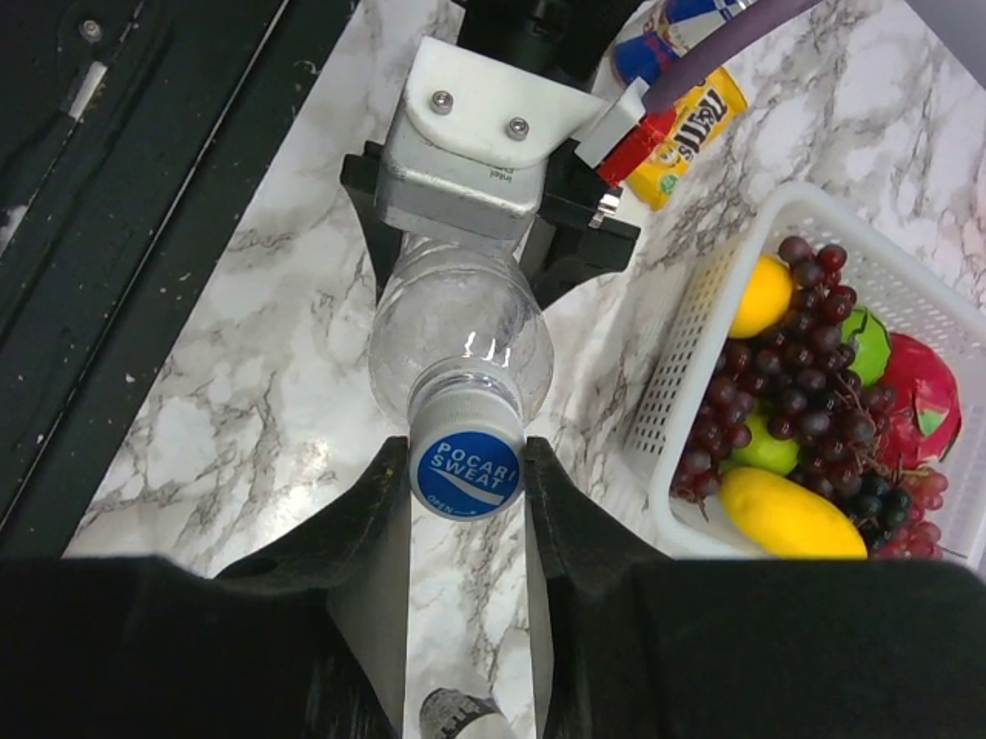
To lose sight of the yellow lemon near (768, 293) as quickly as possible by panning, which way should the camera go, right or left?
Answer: left
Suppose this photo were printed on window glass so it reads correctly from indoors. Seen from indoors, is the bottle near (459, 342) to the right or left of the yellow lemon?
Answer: left
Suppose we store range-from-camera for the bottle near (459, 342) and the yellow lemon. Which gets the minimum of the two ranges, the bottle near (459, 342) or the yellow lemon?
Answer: the bottle
